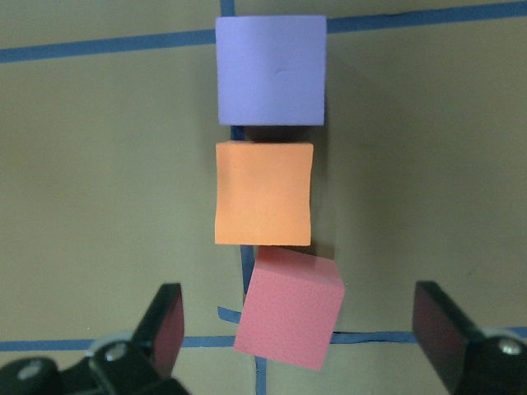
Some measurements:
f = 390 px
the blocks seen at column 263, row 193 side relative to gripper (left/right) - Left.
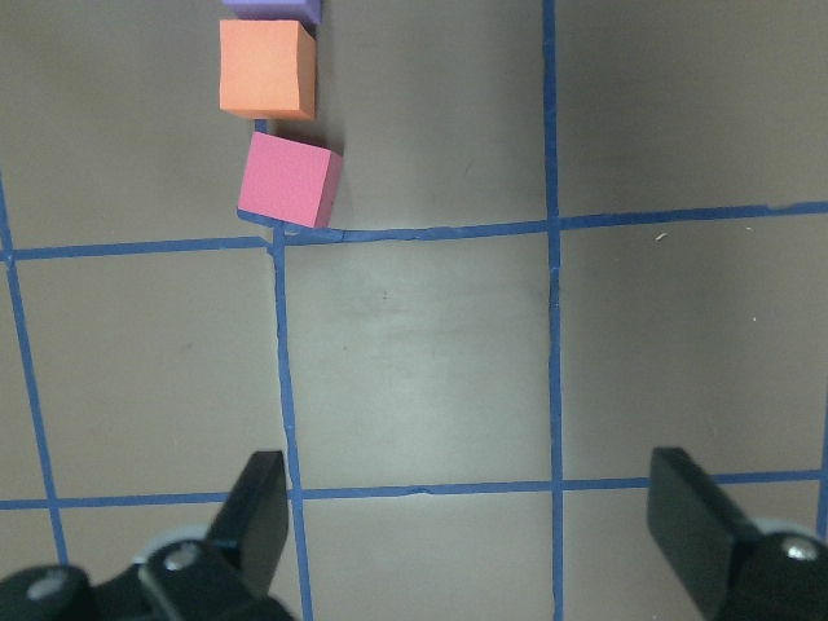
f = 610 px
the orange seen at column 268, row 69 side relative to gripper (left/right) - Left.
